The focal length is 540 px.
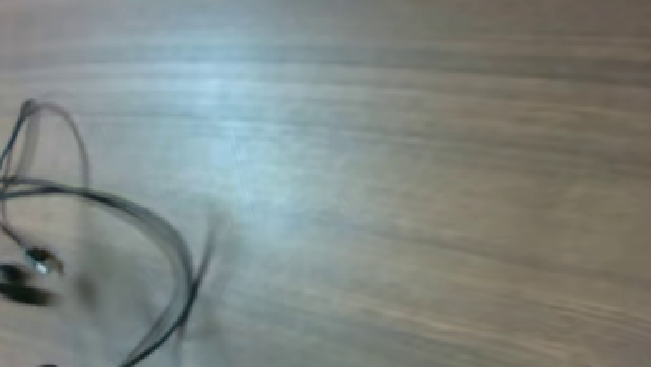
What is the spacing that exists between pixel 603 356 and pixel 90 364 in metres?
0.36

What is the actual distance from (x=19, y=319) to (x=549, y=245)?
420 millimetres

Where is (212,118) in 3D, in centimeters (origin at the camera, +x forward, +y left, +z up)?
(38.1, 8.0, 4.6)

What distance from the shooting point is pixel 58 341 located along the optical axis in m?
0.43

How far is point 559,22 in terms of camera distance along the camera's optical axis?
0.29 metres

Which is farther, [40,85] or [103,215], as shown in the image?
[40,85]

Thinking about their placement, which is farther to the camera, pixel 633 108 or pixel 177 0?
pixel 177 0

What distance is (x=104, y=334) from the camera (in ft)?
1.33

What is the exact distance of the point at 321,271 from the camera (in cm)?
33.4

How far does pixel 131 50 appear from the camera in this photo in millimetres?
420

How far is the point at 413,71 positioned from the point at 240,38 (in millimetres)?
130

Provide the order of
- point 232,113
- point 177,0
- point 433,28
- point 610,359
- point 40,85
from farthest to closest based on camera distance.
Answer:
1. point 40,85
2. point 177,0
3. point 232,113
4. point 433,28
5. point 610,359

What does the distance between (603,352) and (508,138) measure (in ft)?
0.40

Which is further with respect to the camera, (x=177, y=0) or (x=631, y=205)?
(x=177, y=0)

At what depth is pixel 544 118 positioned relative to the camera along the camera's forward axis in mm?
287

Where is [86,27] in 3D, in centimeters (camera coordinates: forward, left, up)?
(44.4, 19.6, 12.8)

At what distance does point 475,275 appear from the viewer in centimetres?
29.5

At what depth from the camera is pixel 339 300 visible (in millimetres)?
327

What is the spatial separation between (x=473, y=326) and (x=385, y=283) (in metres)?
0.06

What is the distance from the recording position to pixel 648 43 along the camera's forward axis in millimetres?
270

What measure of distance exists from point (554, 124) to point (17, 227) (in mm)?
428

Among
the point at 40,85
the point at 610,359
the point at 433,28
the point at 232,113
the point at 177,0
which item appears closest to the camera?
the point at 610,359

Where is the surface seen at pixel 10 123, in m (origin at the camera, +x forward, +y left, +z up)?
(0.474, 0.277, 0.053)
